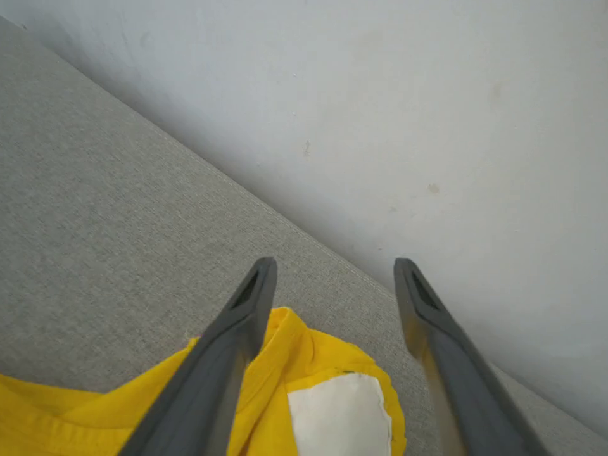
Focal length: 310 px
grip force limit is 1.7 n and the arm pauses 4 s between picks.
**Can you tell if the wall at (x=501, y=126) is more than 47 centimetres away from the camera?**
No.

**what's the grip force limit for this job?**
the grip force limit is 1.7 n.

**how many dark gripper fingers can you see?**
there are two dark gripper fingers in view.

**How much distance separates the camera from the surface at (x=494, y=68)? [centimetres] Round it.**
It's 18 centimetres away.

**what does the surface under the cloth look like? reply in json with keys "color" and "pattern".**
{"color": "grey", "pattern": "plain, finely speckled"}

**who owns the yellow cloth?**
i can't tell who owns it from a photo.

